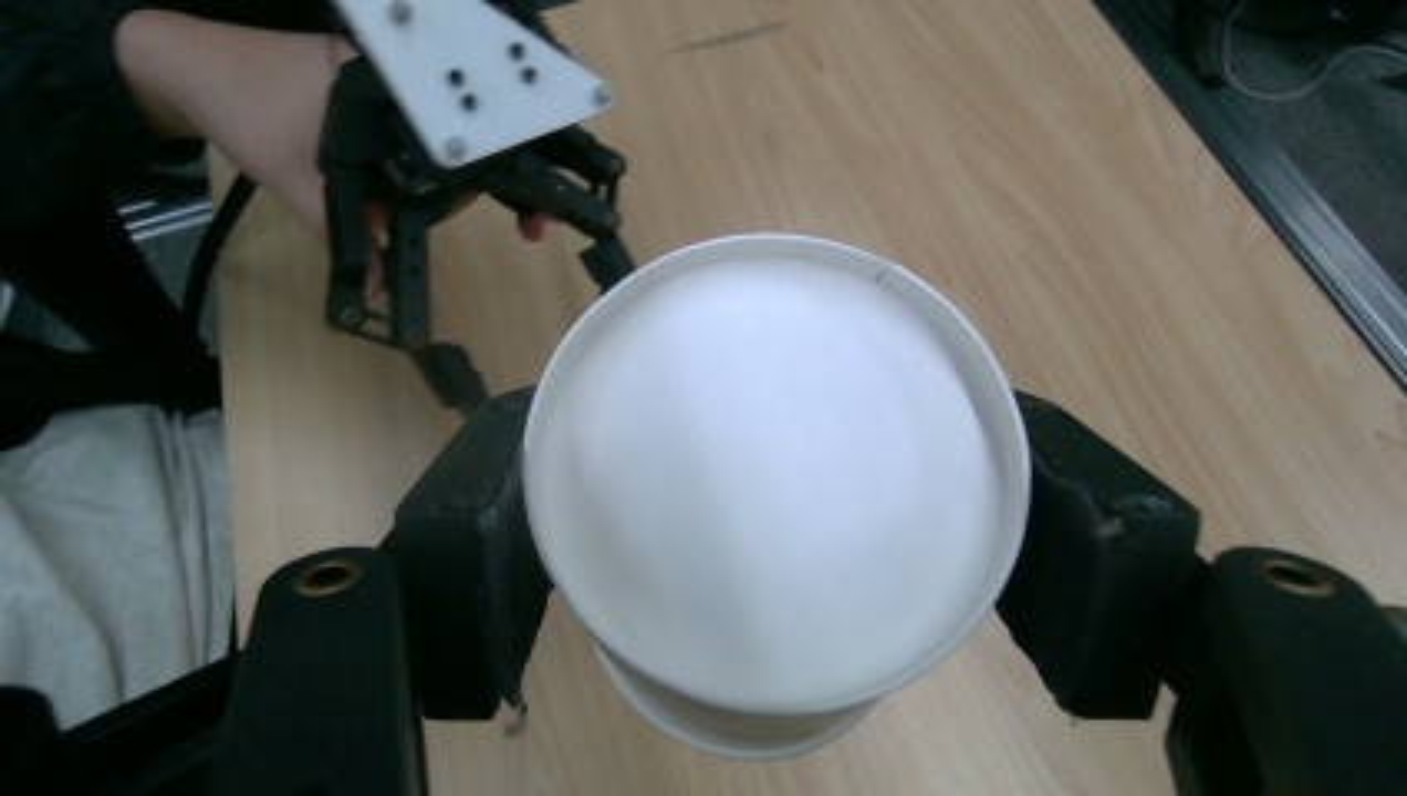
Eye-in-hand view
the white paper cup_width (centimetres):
5.4
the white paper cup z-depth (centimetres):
7.9
